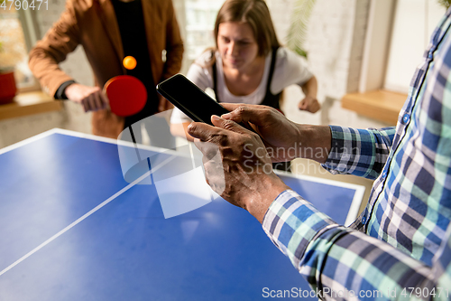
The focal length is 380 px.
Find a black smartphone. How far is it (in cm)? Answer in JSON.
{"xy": [190, 98], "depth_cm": 62.9}
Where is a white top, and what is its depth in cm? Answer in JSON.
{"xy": [280, 78], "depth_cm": 122.5}
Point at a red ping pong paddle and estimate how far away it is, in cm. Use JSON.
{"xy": [125, 95], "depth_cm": 127.1}
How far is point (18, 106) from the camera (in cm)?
181.8
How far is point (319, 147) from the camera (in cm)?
67.3
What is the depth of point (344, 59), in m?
1.813
